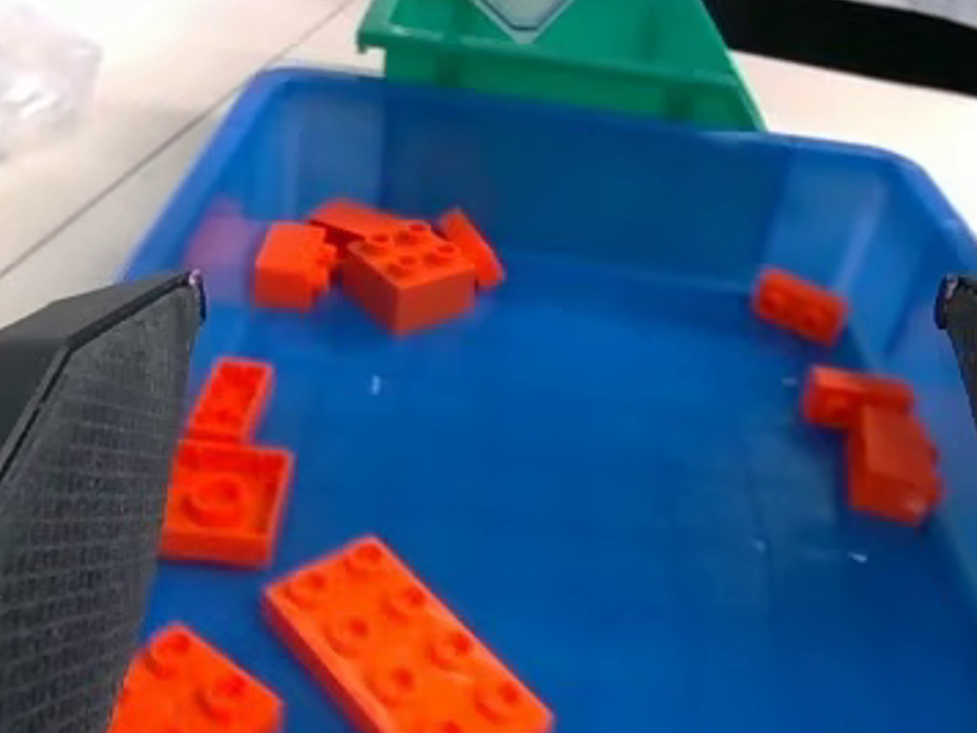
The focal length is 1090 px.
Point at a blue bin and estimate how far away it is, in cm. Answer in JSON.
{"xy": [758, 660], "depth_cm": 24.8}
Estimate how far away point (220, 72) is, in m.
0.545
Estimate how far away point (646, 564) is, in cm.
27.1
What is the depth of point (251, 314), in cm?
34.0
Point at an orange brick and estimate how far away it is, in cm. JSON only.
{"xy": [448, 715], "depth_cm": 21.4}
